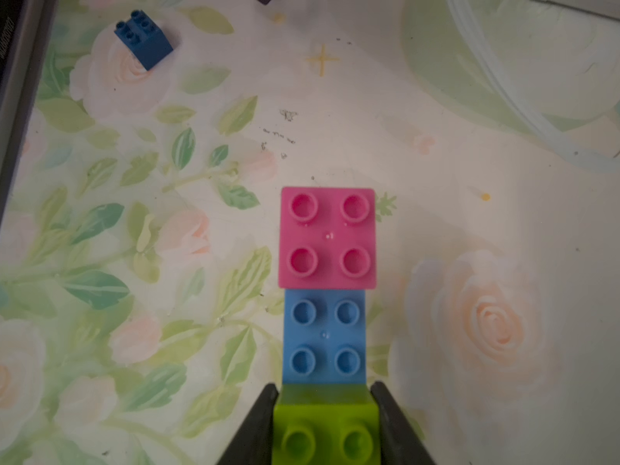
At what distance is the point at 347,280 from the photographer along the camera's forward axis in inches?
3.70

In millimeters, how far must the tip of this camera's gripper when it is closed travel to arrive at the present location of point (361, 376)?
14

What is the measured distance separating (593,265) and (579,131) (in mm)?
106

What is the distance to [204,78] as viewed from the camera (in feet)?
0.850

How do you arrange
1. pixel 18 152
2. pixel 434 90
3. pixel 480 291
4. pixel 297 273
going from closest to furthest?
pixel 297 273 → pixel 480 291 → pixel 434 90 → pixel 18 152

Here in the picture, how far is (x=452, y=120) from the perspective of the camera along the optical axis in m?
0.221

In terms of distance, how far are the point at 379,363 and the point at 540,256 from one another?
0.463 feet

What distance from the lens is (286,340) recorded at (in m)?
0.097

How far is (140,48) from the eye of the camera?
0.841 ft

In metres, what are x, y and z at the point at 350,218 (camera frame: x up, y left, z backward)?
(0.004, -0.015, -0.094)

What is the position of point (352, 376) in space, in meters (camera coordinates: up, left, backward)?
(-0.050, -0.016, -0.094)

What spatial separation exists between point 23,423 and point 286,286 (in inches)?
9.55

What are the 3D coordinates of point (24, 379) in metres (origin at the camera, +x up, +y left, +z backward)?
(-0.101, 0.209, -0.199)

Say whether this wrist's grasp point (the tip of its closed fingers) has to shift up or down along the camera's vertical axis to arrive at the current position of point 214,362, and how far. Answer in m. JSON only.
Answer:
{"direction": "down", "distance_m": 0.033}

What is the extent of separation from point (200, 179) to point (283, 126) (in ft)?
0.272

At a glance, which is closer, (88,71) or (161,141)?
(161,141)

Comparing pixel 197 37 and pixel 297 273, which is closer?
pixel 297 273

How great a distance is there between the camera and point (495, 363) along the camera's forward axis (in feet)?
0.550

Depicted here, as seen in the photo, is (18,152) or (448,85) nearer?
(448,85)

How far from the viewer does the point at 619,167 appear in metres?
0.196

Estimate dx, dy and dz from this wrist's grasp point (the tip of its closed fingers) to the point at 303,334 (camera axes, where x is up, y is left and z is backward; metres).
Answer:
(0.018, 0.008, -0.004)

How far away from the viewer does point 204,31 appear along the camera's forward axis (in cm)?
27.5

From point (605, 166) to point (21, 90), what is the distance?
0.531 meters

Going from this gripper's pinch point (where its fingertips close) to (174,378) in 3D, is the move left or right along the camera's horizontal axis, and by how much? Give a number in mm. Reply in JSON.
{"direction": "left", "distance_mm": 101}

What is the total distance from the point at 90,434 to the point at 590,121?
44.5 centimetres

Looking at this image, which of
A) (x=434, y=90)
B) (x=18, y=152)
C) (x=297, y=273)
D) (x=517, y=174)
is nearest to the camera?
(x=297, y=273)

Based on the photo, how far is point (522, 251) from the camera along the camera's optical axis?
18.6cm
